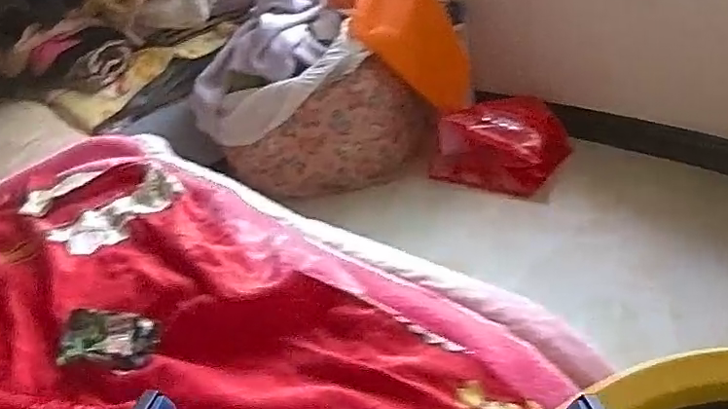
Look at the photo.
Am I right that the red bag located at (512, 143) is wider than 0.8 metres? (Y/N)
N.
distance from the red bag located at (512, 143) to the orange bag located at (399, 16)? Tell me briefly.
~0.43 metres
From where this photo was taken, how far away is the orange bag located at (399, 16)? Answer in a sentence.
It's about 1.43 metres away.
